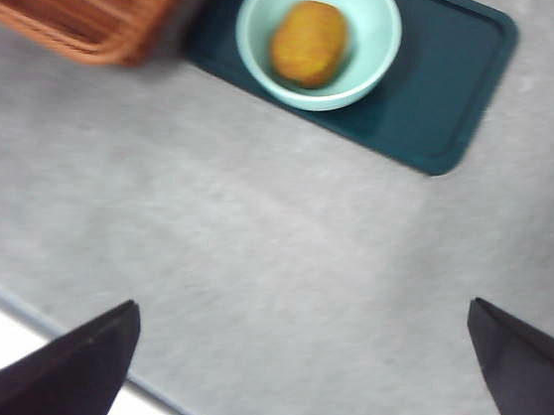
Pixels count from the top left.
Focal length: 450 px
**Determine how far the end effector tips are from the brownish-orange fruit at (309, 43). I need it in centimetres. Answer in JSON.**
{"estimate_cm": 27.9}

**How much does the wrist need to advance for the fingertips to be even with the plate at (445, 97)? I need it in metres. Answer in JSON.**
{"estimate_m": 0.286}

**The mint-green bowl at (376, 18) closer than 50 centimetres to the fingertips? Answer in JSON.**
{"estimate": true}

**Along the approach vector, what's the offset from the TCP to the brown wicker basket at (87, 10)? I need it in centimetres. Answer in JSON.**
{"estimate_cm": 35.3}

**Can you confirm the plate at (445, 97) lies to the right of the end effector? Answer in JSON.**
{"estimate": true}

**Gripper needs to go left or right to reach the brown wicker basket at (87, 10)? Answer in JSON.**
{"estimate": "left"}

